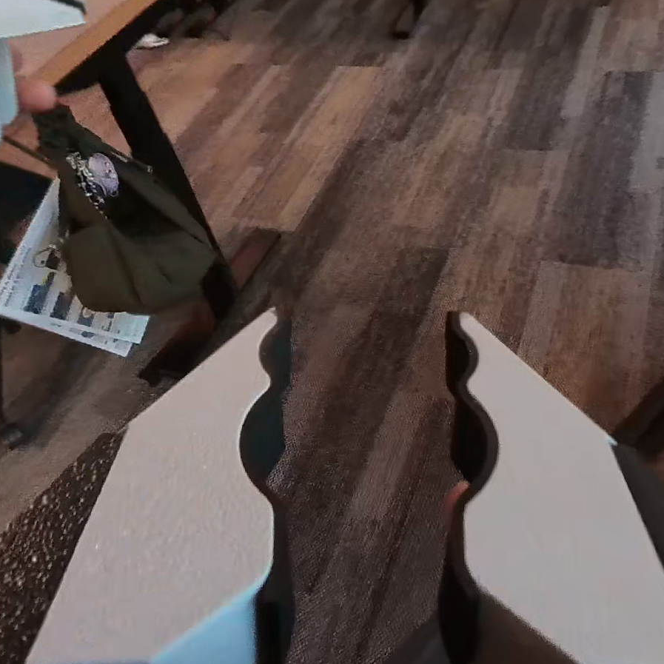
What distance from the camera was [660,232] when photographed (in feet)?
5.132

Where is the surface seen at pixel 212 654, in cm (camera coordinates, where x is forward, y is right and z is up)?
(6.5, -1.3, -3.6)

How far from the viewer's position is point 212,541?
0.075 metres

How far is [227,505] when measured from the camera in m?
0.081

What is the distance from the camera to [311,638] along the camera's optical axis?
1.078 m

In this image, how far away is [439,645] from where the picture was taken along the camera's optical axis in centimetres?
101.7

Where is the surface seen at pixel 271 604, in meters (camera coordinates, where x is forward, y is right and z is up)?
(0.069, -0.007, -0.033)

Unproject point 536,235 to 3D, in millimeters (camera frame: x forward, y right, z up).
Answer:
(1660, 585, 257)

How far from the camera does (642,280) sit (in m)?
1.469

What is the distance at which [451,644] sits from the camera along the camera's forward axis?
8.0 cm

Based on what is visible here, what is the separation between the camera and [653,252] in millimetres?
1523

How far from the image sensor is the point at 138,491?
0.084 metres
